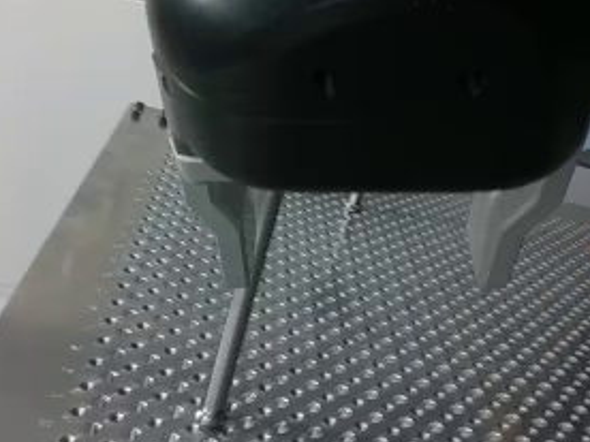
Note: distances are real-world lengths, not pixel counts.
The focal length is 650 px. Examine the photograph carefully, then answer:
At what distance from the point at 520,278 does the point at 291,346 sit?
11.13 inches

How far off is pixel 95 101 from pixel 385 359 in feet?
3.089

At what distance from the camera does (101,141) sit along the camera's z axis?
4.142 ft

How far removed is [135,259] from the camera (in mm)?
482

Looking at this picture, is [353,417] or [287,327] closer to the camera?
[353,417]

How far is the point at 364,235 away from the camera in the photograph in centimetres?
61.0

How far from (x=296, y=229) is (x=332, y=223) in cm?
4.7

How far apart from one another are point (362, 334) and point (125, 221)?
210mm

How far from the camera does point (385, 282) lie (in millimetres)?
542

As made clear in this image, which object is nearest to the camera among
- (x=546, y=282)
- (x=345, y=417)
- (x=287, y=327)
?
(x=345, y=417)

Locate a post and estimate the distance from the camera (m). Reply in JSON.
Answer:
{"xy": [238, 338], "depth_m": 0.334}

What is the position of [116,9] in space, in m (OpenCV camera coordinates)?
(-0.306, -0.364, 1.145)

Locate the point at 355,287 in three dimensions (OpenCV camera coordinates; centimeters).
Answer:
(5.0, 5.4, 52.5)

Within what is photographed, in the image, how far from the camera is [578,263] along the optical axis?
2.226ft

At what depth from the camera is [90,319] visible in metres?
0.411

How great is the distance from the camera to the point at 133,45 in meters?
1.175

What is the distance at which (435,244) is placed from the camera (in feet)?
2.077

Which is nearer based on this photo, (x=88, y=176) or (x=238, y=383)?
(x=238, y=383)
